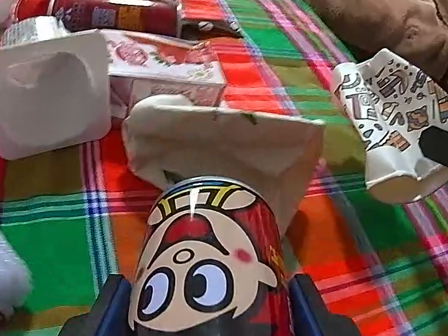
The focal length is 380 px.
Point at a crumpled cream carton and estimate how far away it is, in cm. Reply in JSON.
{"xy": [234, 149], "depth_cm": 16.2}
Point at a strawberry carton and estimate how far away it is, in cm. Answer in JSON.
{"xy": [168, 64], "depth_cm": 19.6}
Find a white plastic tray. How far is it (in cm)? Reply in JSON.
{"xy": [46, 94], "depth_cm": 15.9}
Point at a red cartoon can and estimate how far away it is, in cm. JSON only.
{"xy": [210, 307], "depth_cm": 8.8}
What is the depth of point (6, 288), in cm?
11.4
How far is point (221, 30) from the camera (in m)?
0.296
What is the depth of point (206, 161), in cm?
16.9
